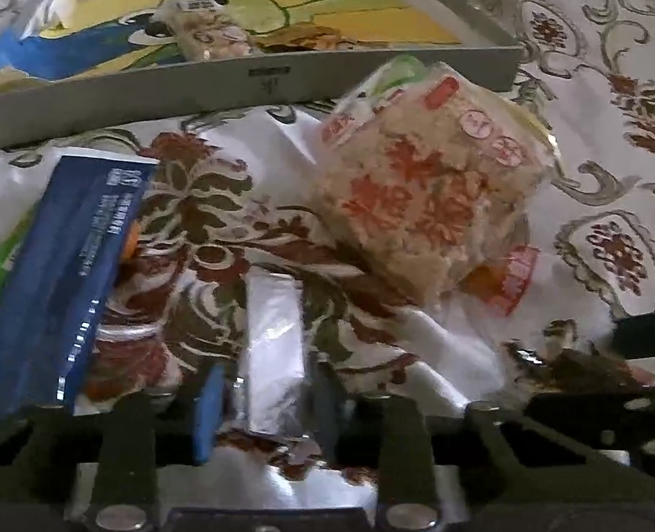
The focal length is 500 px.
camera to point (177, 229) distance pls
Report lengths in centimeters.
Roughly 21.1 centimeters
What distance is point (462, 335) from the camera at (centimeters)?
Roughly 19.0 centimeters
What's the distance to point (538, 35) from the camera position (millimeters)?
Roughly 405 millimeters
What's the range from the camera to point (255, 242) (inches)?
Roughly 8.3 inches
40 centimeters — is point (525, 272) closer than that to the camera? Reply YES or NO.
YES
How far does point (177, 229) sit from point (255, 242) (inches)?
Roughly 1.4 inches
